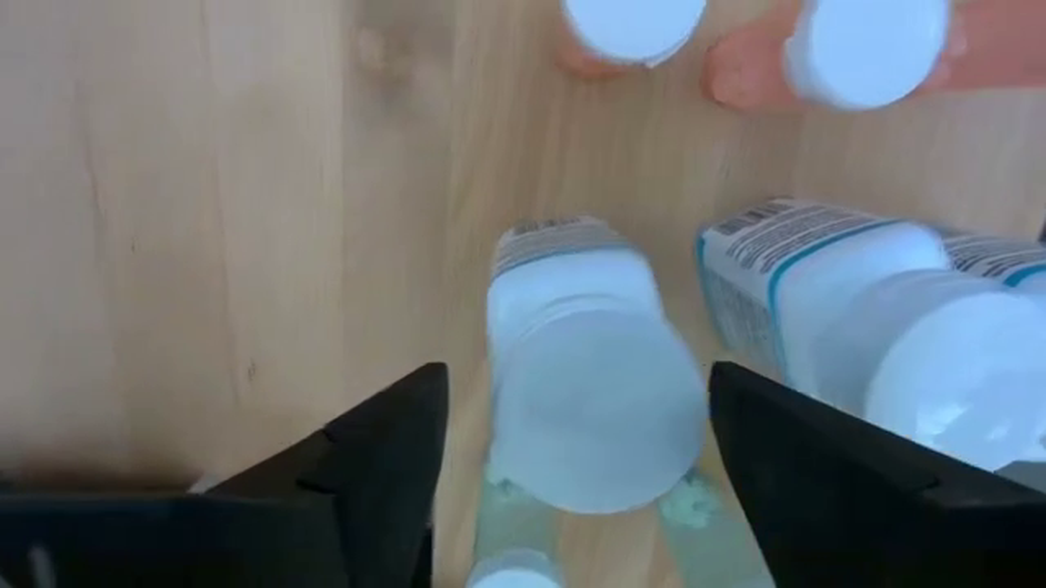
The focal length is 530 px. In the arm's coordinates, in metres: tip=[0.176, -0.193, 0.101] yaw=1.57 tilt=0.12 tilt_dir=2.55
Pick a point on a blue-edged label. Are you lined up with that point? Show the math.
Blue-edged label: pixel (786, 242)
Where the gripper would land: (576, 390)
Offset right in the image ≈ 0.054 m
Offset up in the image ≈ 0.027 m
Image right, in the arm's axes = (cos(yaw), sin(yaw)) = (cos(1.57), sin(1.57)) = (0.001, 1.000)
Image up, in the arm's axes = (-sin(yaw), cos(yaw)) = (-1.000, 0.001)
Move = offset right × image right + offset up × image up = 0.054 × (0.001, 1.000) + 0.027 × (-1.000, 0.001) = (-0.027, 0.054) m
New position = tip + move = (0.176, -0.193) + (-0.027, 0.054) = (0.149, -0.139) m
Length of the move = √((-0.027)² + 0.054²) = 0.060 m
Lined up (within 0.02 m)? 0.060 ≥ 0.02, so no
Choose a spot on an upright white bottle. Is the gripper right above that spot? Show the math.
Upright white bottle: pixel (592, 379)
Where the gripper would land: (576, 390)
Offset right in the image ≈ 0.001 m
Offset up in the image ≈ 0.008 m
Image right, in the arm's axes = (cos(yaw), sin(yaw)) = (cos(1.57), sin(1.57)) = (0.001, 1.000)
Image up, in the arm's axes = (-sin(yaw), cos(yaw)) = (-1.000, 0.001)
Move = offset right × image right + offset up × image up = 0.001 × (0.001, 1.000) + 0.008 × (-1.000, 0.001) = (-0.008, 0.001) m
New position = tip + move = (0.176, -0.193) + (-0.008, 0.001) = (0.168, -0.192) m
Length of the move = √((-0.008)² + 0.001²) = 0.008 m
Lined up (within 0.02 m)? 0.008 < 0.02, so yes
